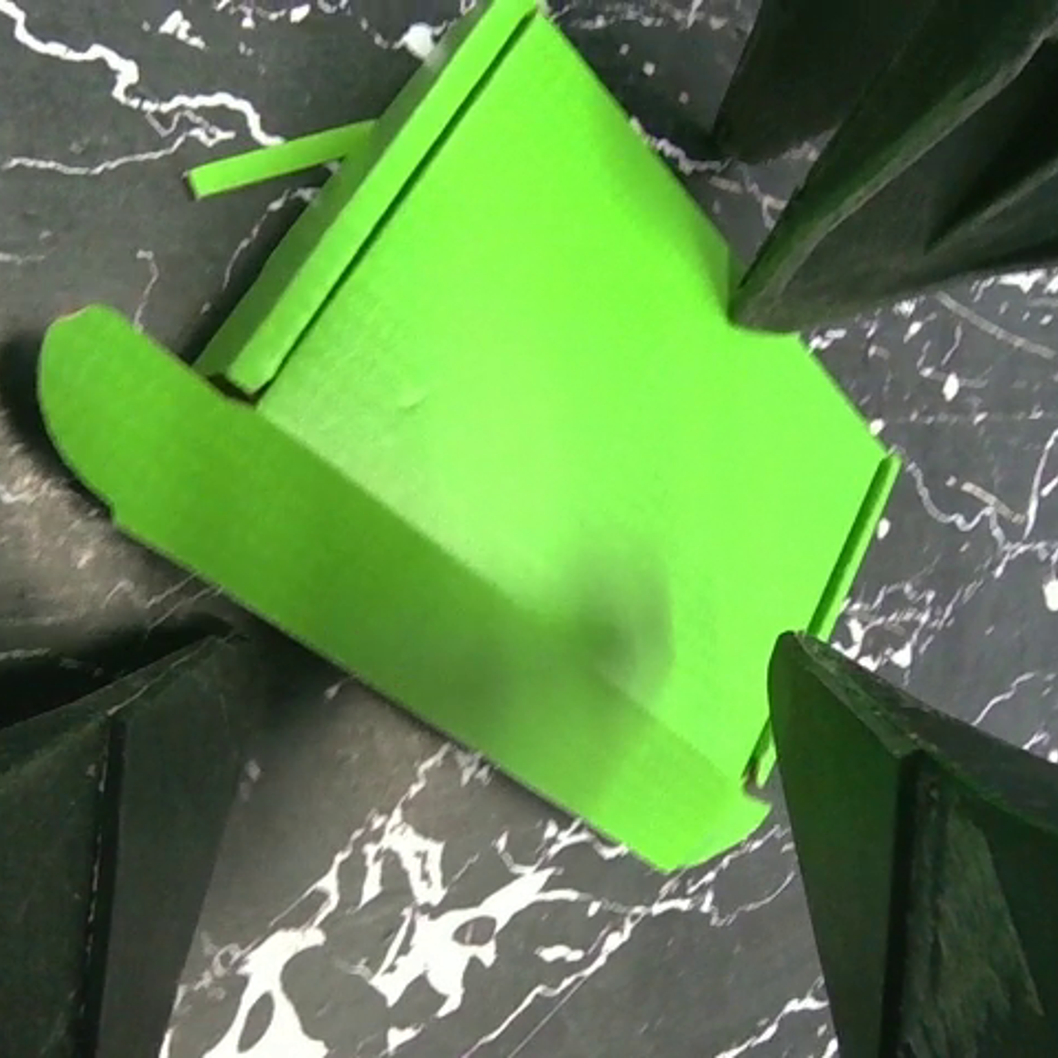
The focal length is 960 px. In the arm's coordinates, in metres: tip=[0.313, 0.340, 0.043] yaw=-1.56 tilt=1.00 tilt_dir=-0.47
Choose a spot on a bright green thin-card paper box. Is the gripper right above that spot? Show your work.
Bright green thin-card paper box: at (530, 483)
Where the gripper would land: (481, 647)
Error right in the image: about 0.007 m
Error up in the image: about 0.026 m
Image right, in the arm's axes = (cos(yaw), sin(yaw)) = (cos(-1.56), sin(-1.56)) = (0.011, -1.000)
Image up, in the arm's axes = (-sin(yaw), cos(yaw)) = (1.000, 0.011)
Move = error right * image right + error up * image up = 0.007 * (0.011, -1.000) + 0.026 * (1.000, 0.011) = (0.026, -0.007) m
New position = tip + move = (0.313, 0.340) + (0.026, -0.007) = (0.339, 0.333) m
Distance to move = sqrt(0.026^2 + (-0.007)^2) = 0.027 m
Lined up (within 0.02 m)? 0.027 >= 0.02, so no
